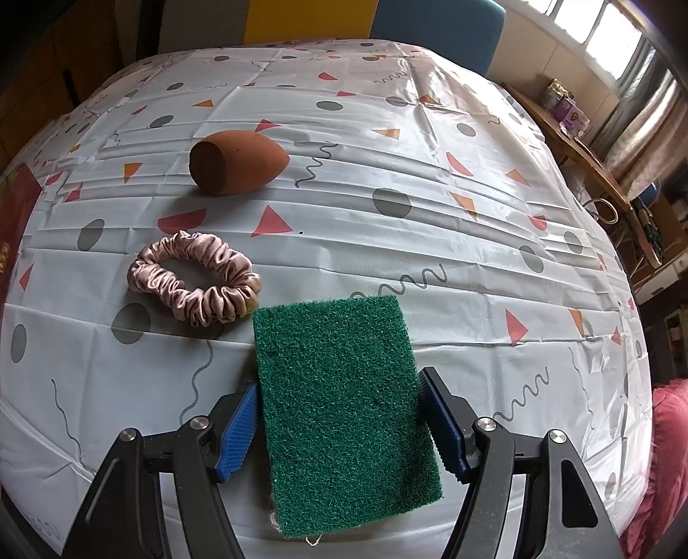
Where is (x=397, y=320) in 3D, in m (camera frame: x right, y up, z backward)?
(0.025, -0.009, -0.118)

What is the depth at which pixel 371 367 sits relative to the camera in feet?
0.351

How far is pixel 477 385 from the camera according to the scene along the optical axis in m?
0.140

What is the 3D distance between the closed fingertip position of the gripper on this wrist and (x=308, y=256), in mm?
72

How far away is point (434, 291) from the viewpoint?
0.533 feet

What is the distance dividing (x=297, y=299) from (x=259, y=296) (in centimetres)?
2.1

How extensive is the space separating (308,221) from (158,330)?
4.54 inches

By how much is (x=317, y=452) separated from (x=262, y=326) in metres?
0.057

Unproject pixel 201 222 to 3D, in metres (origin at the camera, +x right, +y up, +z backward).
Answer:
(-0.094, 0.052, -0.154)

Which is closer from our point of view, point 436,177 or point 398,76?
point 436,177

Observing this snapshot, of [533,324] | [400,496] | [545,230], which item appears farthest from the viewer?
[545,230]

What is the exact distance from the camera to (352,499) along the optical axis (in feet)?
0.268

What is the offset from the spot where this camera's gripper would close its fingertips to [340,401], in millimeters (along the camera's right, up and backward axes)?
(-2, -4, 29)

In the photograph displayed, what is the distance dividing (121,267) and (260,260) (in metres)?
0.101

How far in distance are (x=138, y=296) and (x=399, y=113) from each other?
1.076 feet

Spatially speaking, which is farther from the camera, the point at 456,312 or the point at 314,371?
the point at 456,312

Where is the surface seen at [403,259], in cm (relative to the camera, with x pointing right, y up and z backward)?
(4.0, 2.6, -16.8)

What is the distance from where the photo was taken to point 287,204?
0.564 feet

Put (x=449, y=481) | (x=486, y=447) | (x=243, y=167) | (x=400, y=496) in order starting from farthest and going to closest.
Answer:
(x=243, y=167), (x=449, y=481), (x=400, y=496), (x=486, y=447)

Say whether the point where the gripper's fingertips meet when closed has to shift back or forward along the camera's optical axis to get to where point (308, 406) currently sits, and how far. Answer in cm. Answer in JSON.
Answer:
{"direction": "back", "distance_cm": 3.1}

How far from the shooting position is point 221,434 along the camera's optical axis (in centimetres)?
6.9

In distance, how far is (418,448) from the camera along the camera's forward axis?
9.3cm

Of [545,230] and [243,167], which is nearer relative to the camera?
[243,167]

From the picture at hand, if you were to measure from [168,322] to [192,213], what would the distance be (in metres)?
0.080

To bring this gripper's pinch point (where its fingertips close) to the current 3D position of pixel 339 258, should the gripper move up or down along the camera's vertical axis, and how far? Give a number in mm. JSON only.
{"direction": "up", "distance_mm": 62}

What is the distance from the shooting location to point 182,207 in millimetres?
157

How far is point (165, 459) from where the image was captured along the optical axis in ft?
0.192
